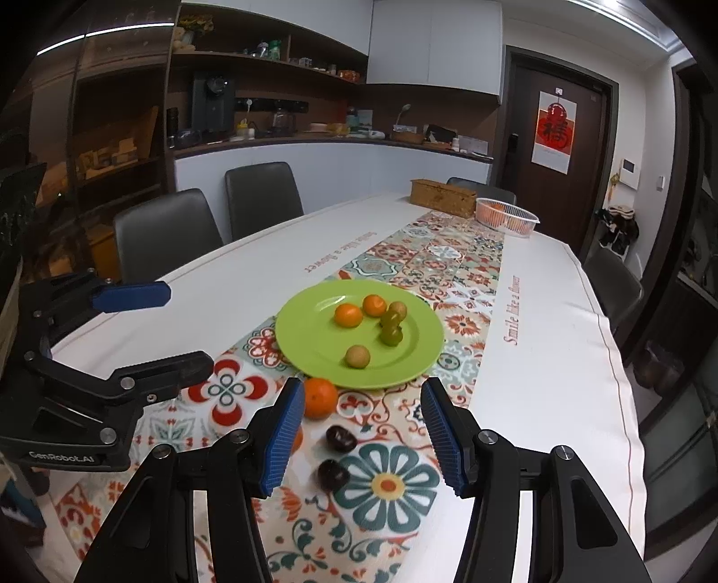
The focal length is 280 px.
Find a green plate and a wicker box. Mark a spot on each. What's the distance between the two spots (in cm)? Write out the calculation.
Green plate: pixel (315, 345), depth ≈ 33.5 cm
Wicker box: pixel (457, 201), depth ≈ 93.7 cm
Offset in the image plane ≈ 60.5 cm
Depth offset = 93.7 − 33.5 = 60.2 cm
Straight-line distance = √(offset in the image plane² + depth offset²) = √(60.5² + 60.2²) = 85.3 cm
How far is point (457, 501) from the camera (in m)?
0.189
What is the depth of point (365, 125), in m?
2.040
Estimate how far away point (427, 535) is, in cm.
16.3
